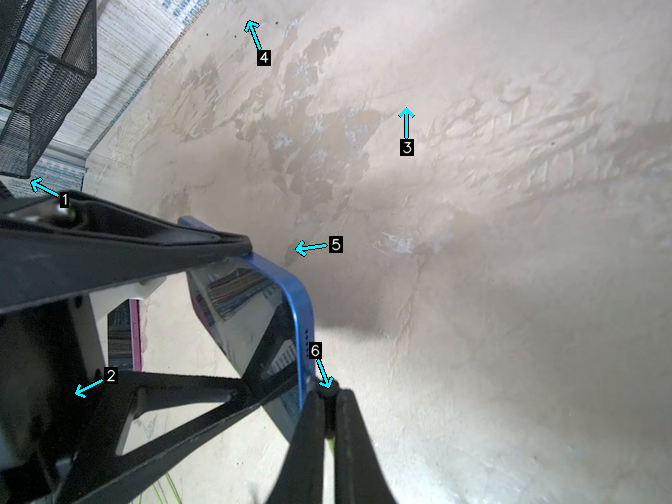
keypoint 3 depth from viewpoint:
7 in
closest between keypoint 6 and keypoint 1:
keypoint 6
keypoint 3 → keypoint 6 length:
6 in
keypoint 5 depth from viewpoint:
8 in
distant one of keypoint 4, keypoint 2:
keypoint 4
